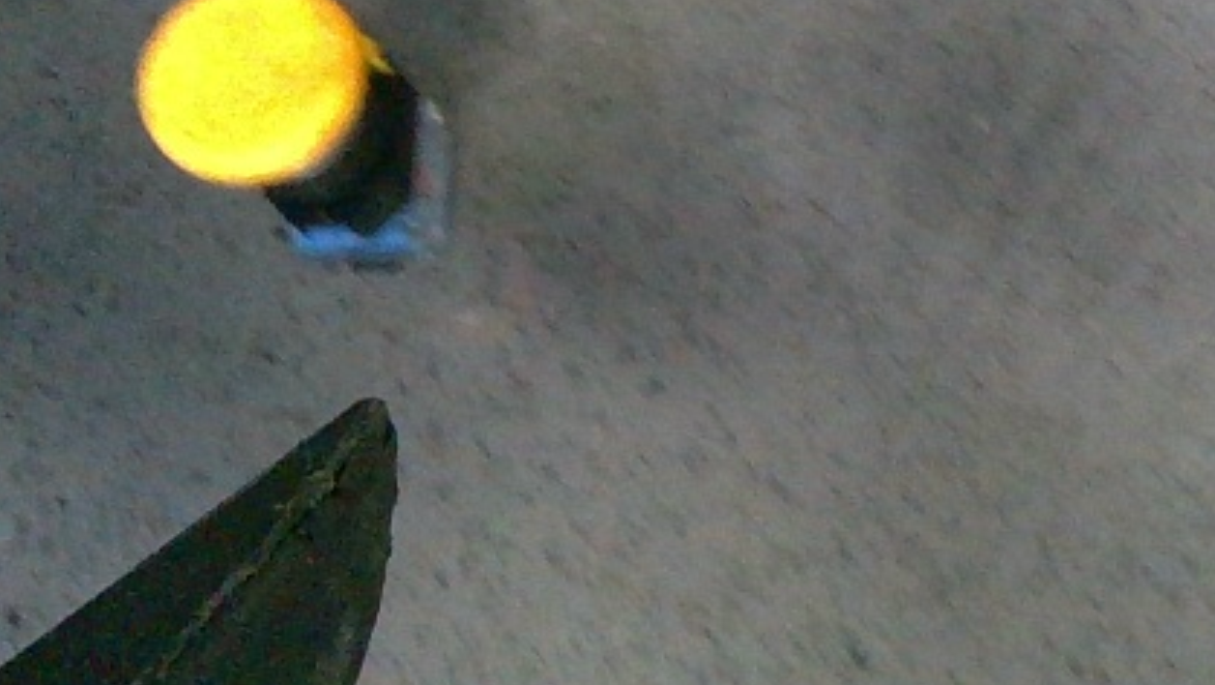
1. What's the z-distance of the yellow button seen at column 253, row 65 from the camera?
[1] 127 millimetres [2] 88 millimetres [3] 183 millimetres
3
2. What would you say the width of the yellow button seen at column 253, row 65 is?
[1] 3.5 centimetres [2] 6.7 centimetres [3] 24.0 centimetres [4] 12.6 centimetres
1
